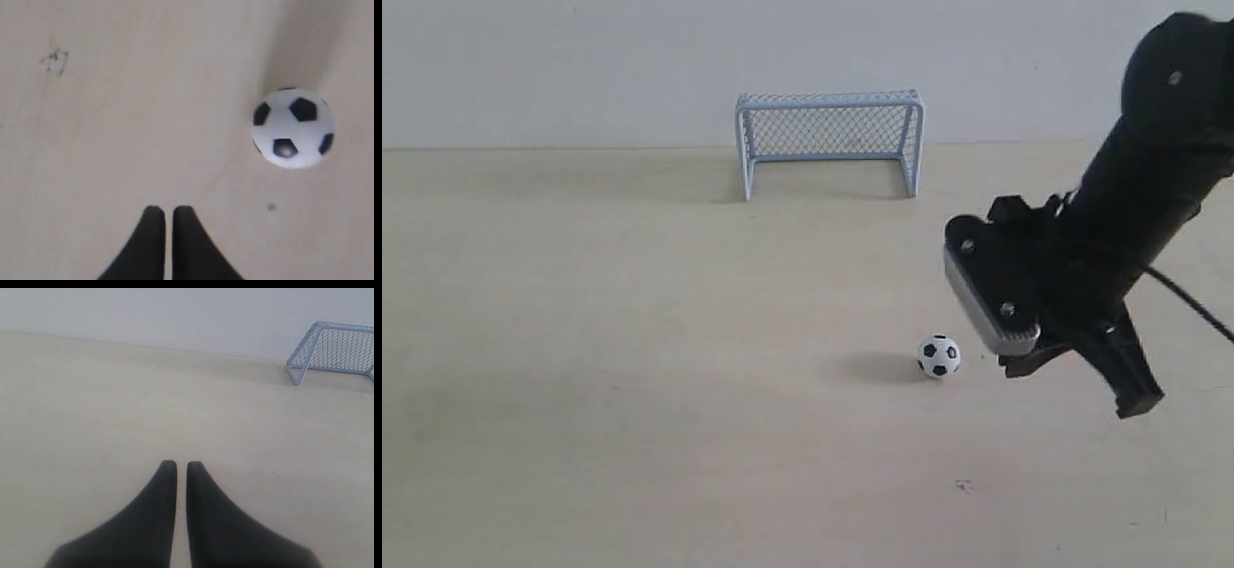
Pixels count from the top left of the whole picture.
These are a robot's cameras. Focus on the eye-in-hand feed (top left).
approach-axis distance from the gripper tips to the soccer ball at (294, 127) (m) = 0.047
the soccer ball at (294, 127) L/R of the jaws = right
